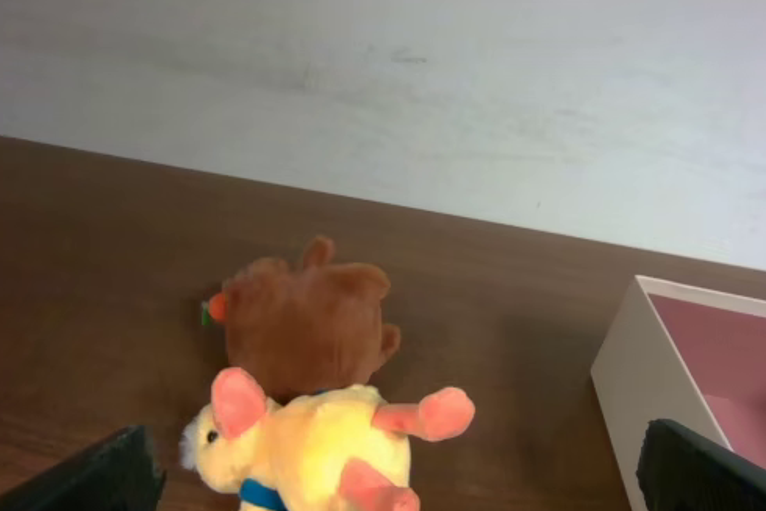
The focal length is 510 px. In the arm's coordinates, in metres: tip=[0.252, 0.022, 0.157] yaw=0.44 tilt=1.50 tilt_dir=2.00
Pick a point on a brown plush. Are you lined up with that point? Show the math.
Brown plush: at (311, 341)
Where the gripper would land if it went straight down: below the image
Offset right in the image ~ -0.035 m
Offset up in the image ~ 0.163 m
Image right, in the arm's axes = (cos(yaw), sin(yaw)) = (cos(0.44), sin(0.44)) = (0.905, 0.426)
Image up, in the arm's axes = (-sin(yaw), cos(yaw)) = (-0.426, 0.905)
Move = offset right * image right + offset up * image up = -0.035 * (0.905, 0.426) + 0.163 * (-0.426, 0.905) = (-0.101, 0.133) m
Goal = tip + move = (0.252, 0.022) + (-0.101, 0.133) = (0.151, 0.155) m
Distance to move = sqrt((-0.101)**2 + 0.133**2) = 0.167 m
Lined up (within 0.02 m)? 0.167 >= 0.02, so no
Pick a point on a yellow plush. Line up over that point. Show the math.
Yellow plush: at (311, 457)
Where the gripper would land if it went straight down: below the image
Offset right in the image ~ -0.022 m
Offset up in the image ~ 0.083 m
Image right, in the arm's axes = (cos(yaw), sin(yaw)) = (cos(0.44), sin(0.44)) = (0.905, 0.426)
Image up, in the arm's axes = (-sin(yaw), cos(yaw)) = (-0.426, 0.905)
Move = offset right * image right + offset up * image up = -0.022 * (0.905, 0.426) + 0.083 * (-0.426, 0.905) = (-0.055, 0.066) m
Goal = tip + move = (0.252, 0.022) + (-0.055, 0.066) = (0.197, 0.088) m
Distance to move = sqrt((-0.055)**2 + 0.066**2) = 0.086 m
Lined up before moving (within 0.02 m)? 0.086 >= 0.02, so no
